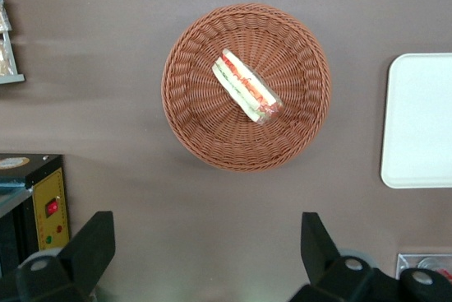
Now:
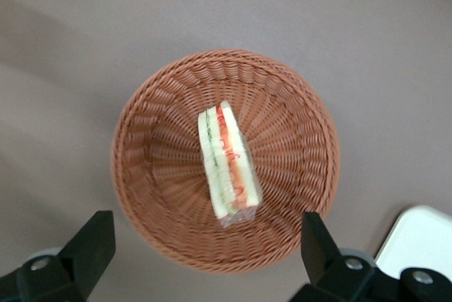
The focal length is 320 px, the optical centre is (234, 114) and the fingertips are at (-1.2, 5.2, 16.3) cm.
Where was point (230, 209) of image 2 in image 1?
[260, 112]
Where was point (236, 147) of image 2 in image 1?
[246, 74]
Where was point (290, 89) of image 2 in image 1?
[264, 17]
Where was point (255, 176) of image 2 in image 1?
[269, 89]
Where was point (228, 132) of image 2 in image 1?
[236, 67]
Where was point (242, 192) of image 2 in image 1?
[263, 99]
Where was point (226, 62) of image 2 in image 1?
[211, 21]
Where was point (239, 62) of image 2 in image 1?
[220, 17]
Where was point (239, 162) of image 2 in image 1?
[252, 82]
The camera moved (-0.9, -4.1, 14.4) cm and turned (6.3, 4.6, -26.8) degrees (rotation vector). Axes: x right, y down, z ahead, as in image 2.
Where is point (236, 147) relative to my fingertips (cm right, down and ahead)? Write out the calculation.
Same point in image 1: (246, 74)
Lens distortion: small
Corrected for the turn = (246, 74) rotated by (-6.3, -4.6, 26.8) degrees = (230, 112)
Parallax in y = 112 - 147 = -35 px
Pixels from centre = 112 - 114 = -2 px
Depth = (focal length × move down - pixels from centre × move ahead) / parallax = (320 × (-4.1) - (-2) × 14.4) / (-35) = (-1312 - (-28.8)) / (-35) = -1283.2 / (-35) = 36.7 cm
Right of the camera = (x - centre x) × depth / focal length = (236 - 234) × 36.7 / 320 = 0.2 cm
Down from the camera = (y - centre y) × depth / focal length = (147 - 114) × 36.7 / 320 = 3.8 cm
From the fingertips = (right, down, depth) - fingertips = (0.2, 3.8, 36.7) - (-1.2, 5.2, 16.3) = (1.4, -1.4, 20.4) cm
Between the fingers? no
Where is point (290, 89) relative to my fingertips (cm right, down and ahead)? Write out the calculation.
Same point in image 1: (264, 17)
Lens distortion: small
Corrected for the turn = (264, 17) rotated by (-6.3, -4.6, 26.8) degrees = (270, 71)
Parallax in x = 270 - 290 = -20 px
Pixels from centre = 270 - 234 = 36 px
Depth = (focal length × move right - pixels from centre × move ahead) / parallax = (320 × (-0.9) - 36 × 14.4) / (-20) = (-288 - 518.4) / (-20) = -806.4 / (-20) = 40.3 cm
Right of the camera = (x - centre x) × depth / focal length = (290 - 234) × 40.3 / 320 = 7.1 cm
Down from the camera = (y - centre y) × depth / focal length = (89 - 114) × 40.3 / 320 = -3.1 cm
From the fingertips = (right, down, depth) - fingertips = (7.1, -3.1, 40.3) - (-1.2, 5.2, 16.3) = (8.3, -8.3, 24.0) cm
Between the fingers? no
